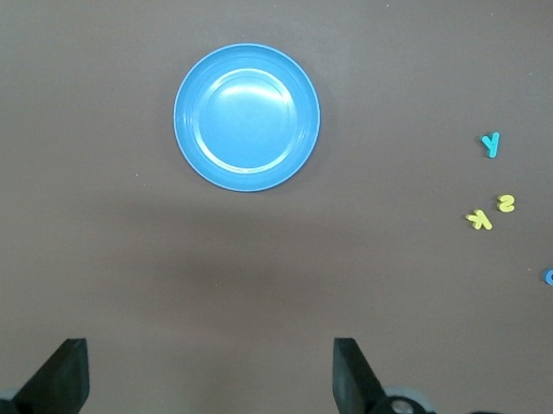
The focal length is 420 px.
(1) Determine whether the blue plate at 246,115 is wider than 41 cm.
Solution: No
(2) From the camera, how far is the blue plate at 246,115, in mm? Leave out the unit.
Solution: 572
